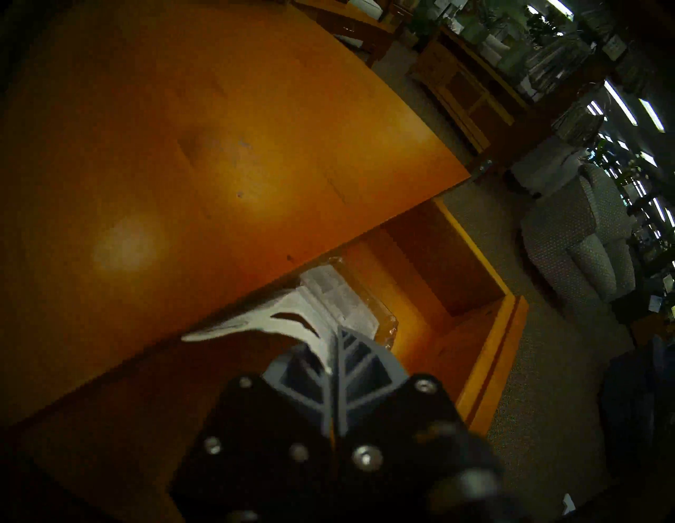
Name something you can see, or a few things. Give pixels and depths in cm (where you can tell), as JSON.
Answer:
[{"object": "clear blister pack", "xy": [343, 295]}, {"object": "orange-brown drawer", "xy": [486, 350], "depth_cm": 20.0}]

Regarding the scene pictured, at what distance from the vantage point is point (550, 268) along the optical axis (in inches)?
63.11

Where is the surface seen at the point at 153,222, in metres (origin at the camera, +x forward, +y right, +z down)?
(0.097, -0.075, -0.016)

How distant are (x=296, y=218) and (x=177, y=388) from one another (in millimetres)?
115

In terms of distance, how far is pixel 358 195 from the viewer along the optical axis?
0.170 m

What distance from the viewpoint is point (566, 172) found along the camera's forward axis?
206.5 centimetres

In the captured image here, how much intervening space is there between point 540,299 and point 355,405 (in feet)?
7.110

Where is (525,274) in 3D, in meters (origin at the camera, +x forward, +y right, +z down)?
(1.697, 1.349, 0.085)

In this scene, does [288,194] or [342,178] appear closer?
[288,194]

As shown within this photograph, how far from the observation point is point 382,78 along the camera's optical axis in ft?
7.136

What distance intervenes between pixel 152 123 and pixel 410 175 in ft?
0.626

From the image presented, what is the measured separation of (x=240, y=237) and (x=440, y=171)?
0.735ft

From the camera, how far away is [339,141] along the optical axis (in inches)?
7.51

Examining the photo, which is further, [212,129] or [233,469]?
[212,129]

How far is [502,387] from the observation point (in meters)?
0.183

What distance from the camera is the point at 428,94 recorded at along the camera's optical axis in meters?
2.643

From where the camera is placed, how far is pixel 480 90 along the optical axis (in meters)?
2.084

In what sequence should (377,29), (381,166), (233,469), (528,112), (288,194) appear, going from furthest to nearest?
(528,112)
(377,29)
(381,166)
(288,194)
(233,469)
